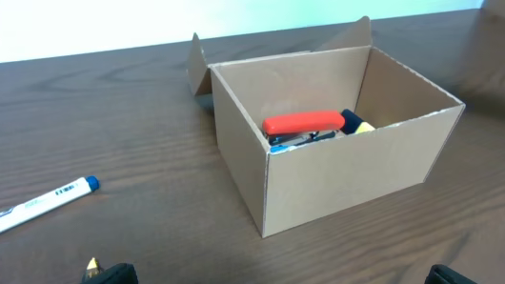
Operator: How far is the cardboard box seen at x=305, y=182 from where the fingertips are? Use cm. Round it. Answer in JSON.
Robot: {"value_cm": 15}
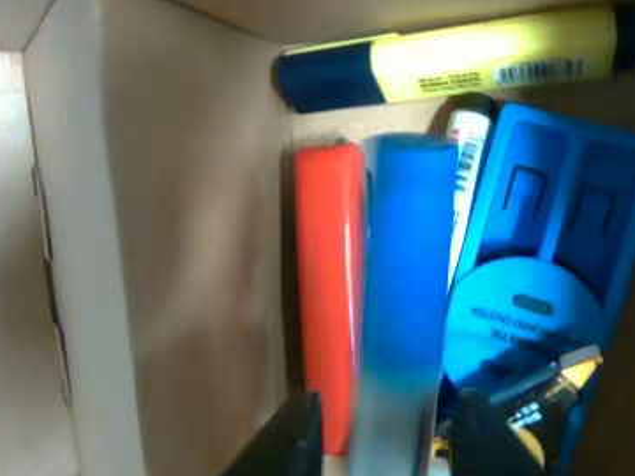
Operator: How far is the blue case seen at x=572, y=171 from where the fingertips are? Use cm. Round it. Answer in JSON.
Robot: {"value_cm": 12}
